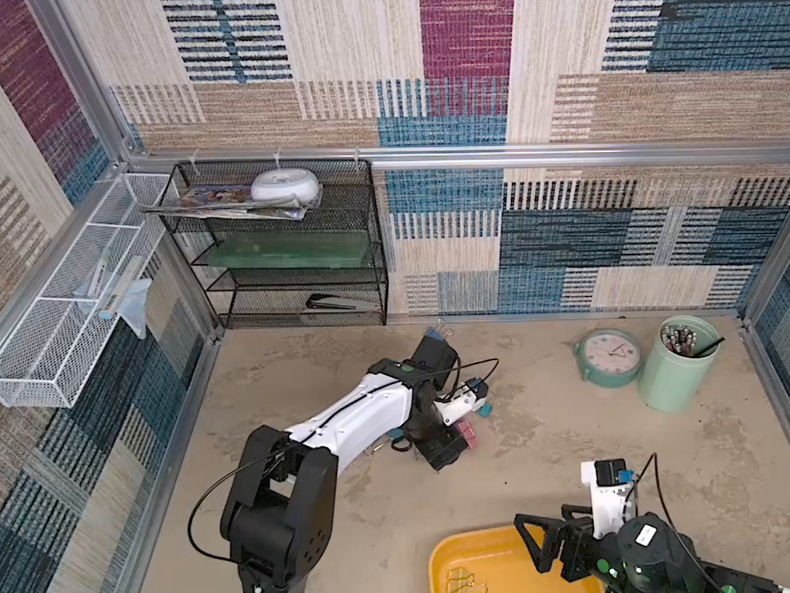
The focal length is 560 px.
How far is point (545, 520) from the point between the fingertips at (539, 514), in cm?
9.0
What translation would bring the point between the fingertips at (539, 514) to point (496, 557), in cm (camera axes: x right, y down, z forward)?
-5.0, 10.2, 13.5
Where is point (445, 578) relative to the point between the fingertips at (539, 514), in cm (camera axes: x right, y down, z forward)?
-13.0, 12.7, 11.2
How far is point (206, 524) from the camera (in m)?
0.949
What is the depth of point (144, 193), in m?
0.968
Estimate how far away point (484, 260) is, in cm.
116.4
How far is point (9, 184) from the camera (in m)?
0.721
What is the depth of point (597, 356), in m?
1.122
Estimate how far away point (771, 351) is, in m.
1.203
